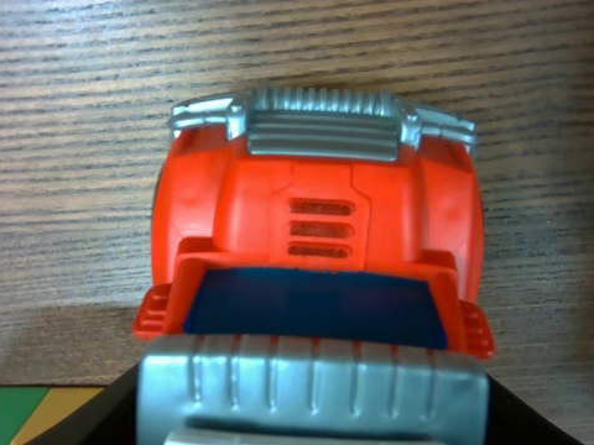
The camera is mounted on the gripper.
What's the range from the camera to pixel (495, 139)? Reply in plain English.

Close to 9.4 cm.

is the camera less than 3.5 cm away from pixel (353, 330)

No.

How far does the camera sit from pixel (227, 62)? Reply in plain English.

I'd say 9.2 cm.

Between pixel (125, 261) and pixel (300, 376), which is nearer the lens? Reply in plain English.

I'd say pixel (300, 376).

